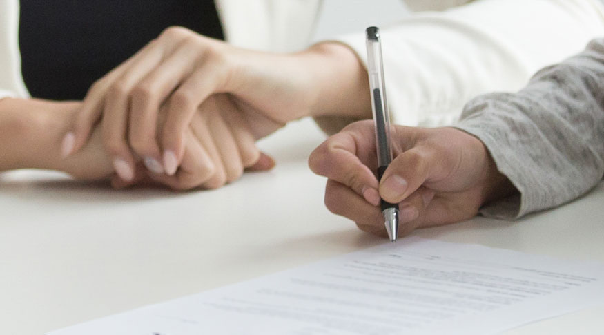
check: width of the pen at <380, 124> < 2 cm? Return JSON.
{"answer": true}
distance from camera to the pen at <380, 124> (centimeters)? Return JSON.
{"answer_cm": 67.5}
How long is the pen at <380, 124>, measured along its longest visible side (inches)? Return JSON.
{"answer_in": 5.5}
